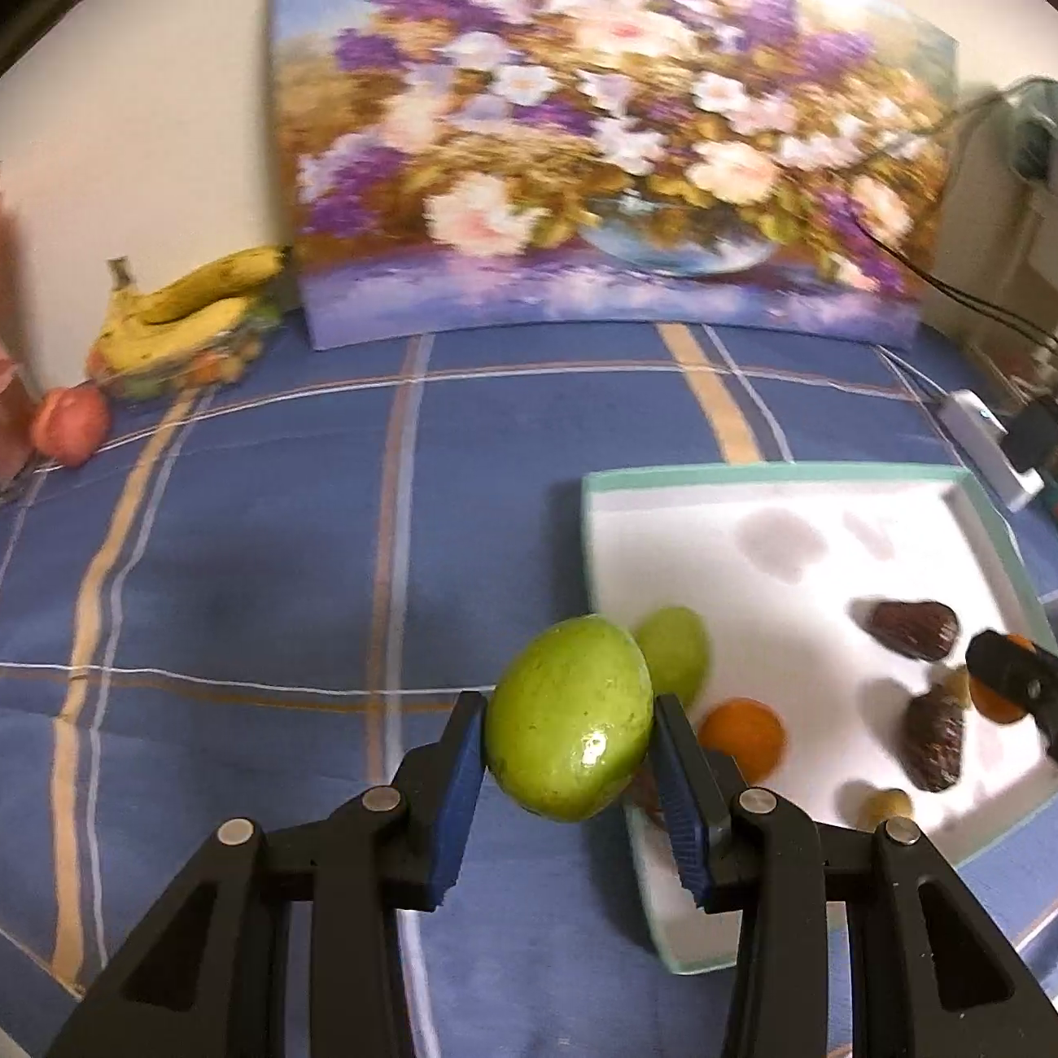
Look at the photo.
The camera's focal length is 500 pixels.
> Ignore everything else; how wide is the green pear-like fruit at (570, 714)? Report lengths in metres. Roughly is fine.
0.04 m
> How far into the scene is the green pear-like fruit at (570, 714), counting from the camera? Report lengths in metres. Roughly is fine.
0.10 m
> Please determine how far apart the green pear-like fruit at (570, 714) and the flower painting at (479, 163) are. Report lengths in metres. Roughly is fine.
0.37 m
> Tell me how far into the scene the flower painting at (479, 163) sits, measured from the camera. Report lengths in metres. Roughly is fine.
0.27 m
